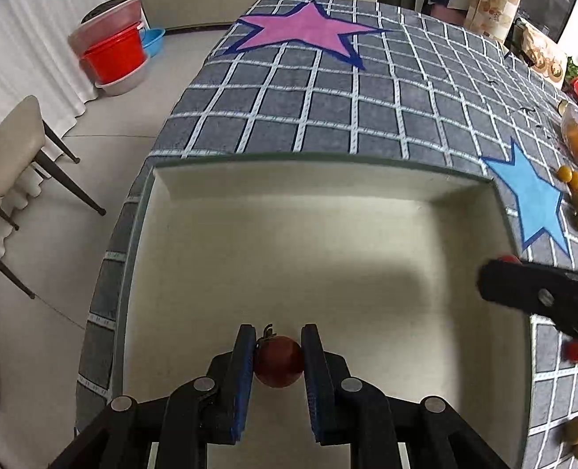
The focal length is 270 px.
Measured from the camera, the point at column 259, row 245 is 15.1 cm away.
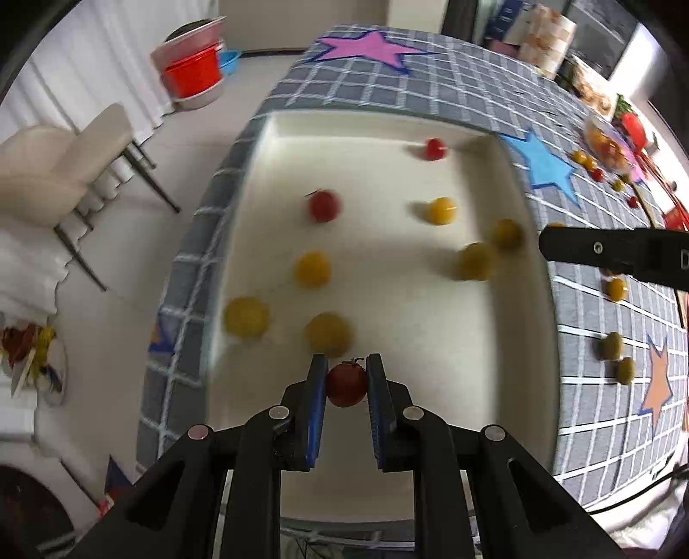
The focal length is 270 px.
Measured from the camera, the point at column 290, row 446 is 6.5 cm away.
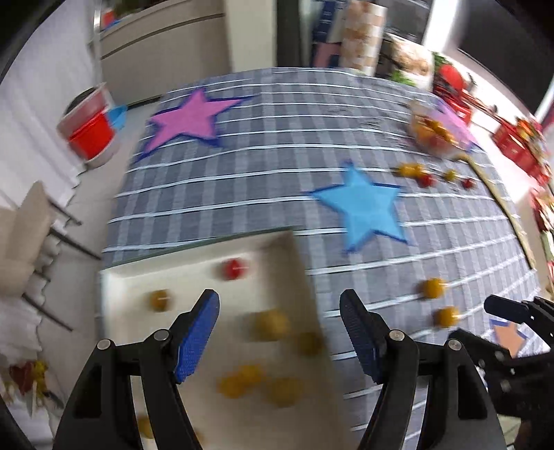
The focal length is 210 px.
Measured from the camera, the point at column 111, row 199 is 90.9 cm away.
